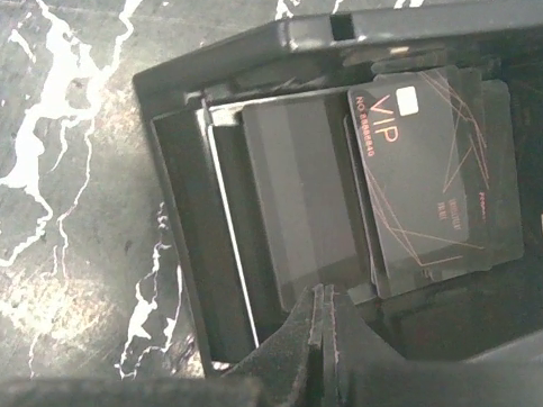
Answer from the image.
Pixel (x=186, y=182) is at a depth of 16.4 centimeters.
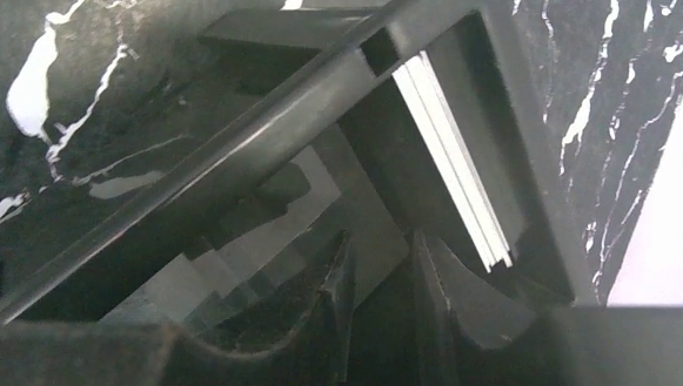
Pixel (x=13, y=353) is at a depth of 3.5 centimeters.
